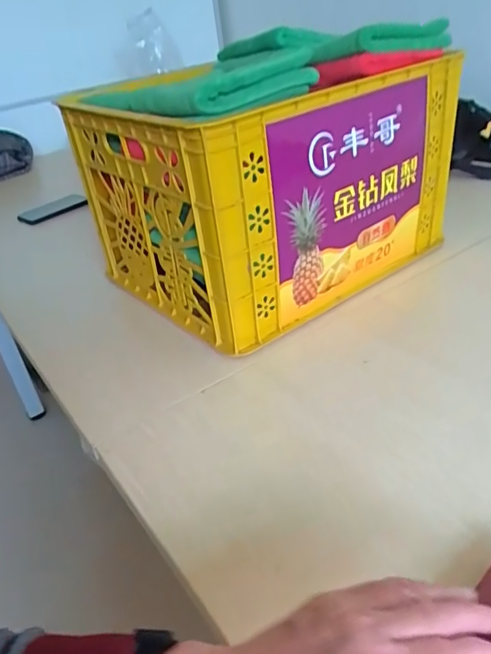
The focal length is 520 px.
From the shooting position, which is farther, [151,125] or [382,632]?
[151,125]

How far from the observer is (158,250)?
2.398 ft

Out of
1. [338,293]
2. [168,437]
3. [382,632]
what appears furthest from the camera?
[338,293]

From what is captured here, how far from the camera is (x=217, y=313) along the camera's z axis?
2.167 feet

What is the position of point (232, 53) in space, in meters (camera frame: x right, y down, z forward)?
(-0.023, -0.485, 0.927)

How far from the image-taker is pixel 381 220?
2.514 ft

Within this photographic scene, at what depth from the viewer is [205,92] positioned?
56.2cm

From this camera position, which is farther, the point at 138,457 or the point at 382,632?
the point at 138,457

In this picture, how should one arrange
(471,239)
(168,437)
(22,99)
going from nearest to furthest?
(168,437), (471,239), (22,99)

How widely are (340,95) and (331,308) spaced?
0.920 ft

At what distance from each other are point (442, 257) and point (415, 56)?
1.065ft

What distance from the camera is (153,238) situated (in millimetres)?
736

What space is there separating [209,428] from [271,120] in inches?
14.14

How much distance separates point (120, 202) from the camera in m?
0.784

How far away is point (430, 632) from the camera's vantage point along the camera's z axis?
273 mm

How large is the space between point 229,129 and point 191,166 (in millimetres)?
55

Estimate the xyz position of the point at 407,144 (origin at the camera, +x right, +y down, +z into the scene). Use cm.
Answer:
(23.3, -26.2, 75.4)

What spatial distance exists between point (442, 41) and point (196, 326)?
54.8cm

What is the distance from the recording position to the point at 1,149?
1.760 m

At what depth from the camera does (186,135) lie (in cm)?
54.0

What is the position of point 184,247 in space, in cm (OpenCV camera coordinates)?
(-7.8, -10.3, 67.2)

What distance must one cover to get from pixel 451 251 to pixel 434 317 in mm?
209
